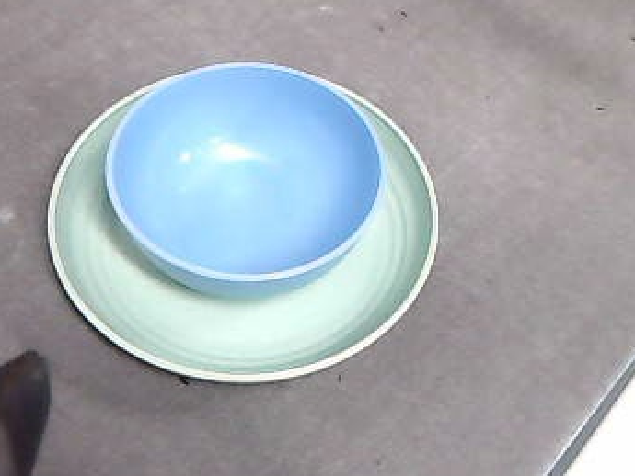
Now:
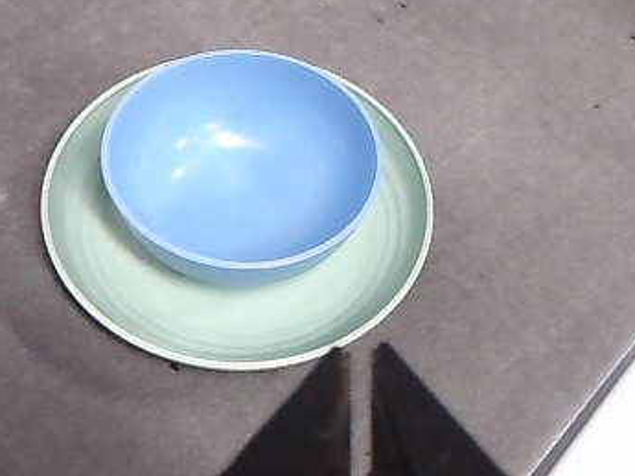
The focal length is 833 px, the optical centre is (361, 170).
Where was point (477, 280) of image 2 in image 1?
[484, 286]
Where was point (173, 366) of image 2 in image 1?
[183, 380]
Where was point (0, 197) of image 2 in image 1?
[8, 216]
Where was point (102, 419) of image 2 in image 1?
[113, 435]
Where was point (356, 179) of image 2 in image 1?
[360, 188]
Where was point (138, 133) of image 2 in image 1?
[143, 148]
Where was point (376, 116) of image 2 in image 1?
[379, 125]
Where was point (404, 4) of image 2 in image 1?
[404, 12]
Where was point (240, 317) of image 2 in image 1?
[248, 329]
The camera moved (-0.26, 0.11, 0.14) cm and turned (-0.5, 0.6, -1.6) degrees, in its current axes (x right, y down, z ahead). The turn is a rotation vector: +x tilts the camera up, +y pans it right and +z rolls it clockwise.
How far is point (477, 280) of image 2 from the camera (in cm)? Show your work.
Match in image 1: (484, 286)
Lens distortion: small
Corrected for the turn = (484, 286) rotated by (0.5, -0.6, 1.6) degrees = (472, 282)
Disparity in x = 472 − 477 = -5 px, too small to triangulate
Estimated depth ≈ 45.3 cm
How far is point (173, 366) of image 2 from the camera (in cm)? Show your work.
Match in image 1: (183, 380)
Lens distortion: small
Corrected for the turn = (183, 380) rotated by (0.5, -0.6, 1.6) degrees = (169, 368)
Disparity in x = 169 − 173 = -4 px, too small to triangulate
Estimated depth ≈ 39.9 cm
